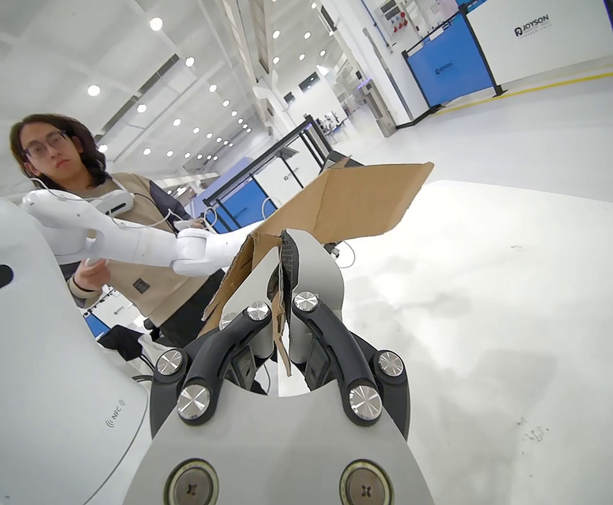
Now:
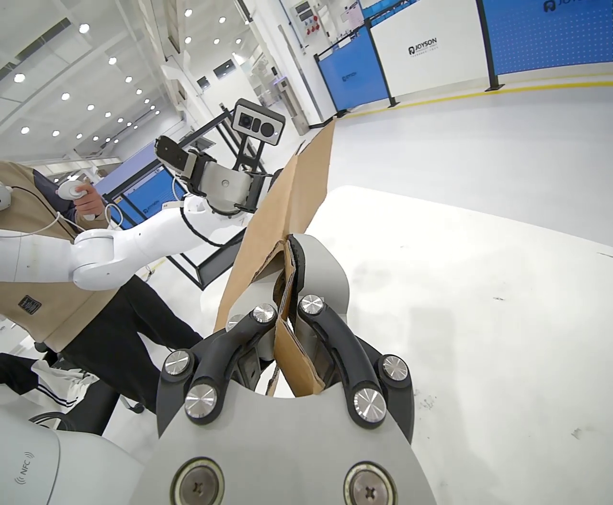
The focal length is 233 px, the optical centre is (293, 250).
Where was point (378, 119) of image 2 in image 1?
[480, 110]
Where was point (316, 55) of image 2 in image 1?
[404, 52]
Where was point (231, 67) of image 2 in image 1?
[315, 79]
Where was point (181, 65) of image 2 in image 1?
[270, 84]
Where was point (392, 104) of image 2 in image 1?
[498, 93]
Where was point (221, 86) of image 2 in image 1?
[306, 98]
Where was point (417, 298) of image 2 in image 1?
[531, 309]
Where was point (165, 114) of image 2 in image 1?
[255, 131]
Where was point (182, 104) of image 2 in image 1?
[270, 121]
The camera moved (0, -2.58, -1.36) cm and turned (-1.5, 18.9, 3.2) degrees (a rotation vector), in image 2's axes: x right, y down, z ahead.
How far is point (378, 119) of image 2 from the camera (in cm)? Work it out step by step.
Match in image 1: (480, 110)
Lens distortion: too large to triangulate
Estimated depth ≈ 325.1 cm
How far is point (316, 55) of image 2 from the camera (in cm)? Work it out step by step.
Match in image 1: (404, 52)
Lens distortion: too large to triangulate
Estimated depth ≈ 360.3 cm
